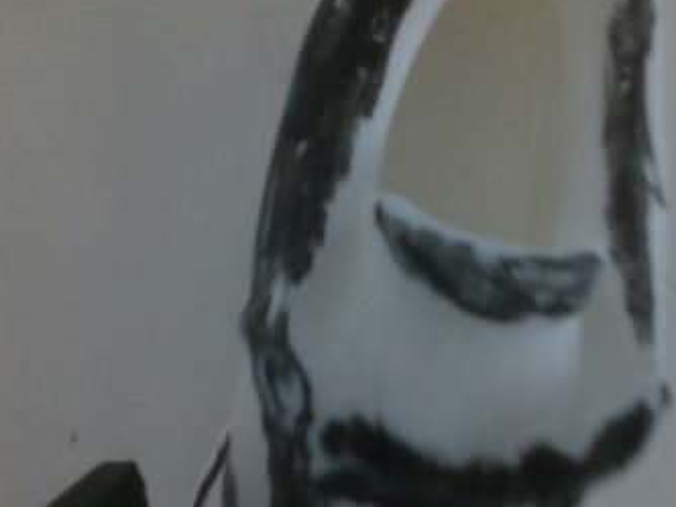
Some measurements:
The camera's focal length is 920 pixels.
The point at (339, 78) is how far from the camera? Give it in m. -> approx. 0.157 m
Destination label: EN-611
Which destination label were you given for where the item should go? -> EN-611
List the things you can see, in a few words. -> white object with dark markings, dark item at the bottom left, plain greyish surface
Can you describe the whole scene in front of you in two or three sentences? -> A blurry close-up shows a white object with an opening and rough, dark bands along its edges, set against a plain greyish surface. A small part of something dark shows at the bottom left.
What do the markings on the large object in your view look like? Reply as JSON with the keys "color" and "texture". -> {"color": "black", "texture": "rough and streaky"}
